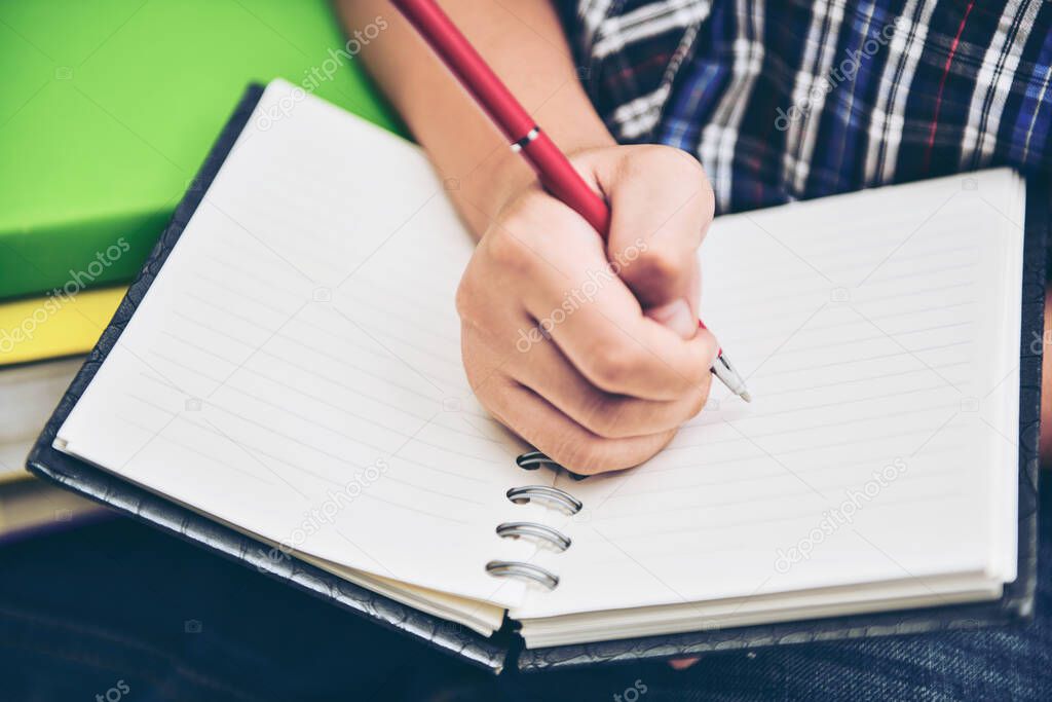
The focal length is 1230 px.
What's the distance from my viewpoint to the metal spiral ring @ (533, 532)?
~32.3 cm.

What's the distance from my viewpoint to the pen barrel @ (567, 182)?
~32.7 cm.

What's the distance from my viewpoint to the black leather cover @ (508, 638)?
~33.4 cm.

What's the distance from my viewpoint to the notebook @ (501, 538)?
~32.8 cm.

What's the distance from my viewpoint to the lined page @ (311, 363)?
~35.6 cm.

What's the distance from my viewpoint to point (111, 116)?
~40.7 cm.

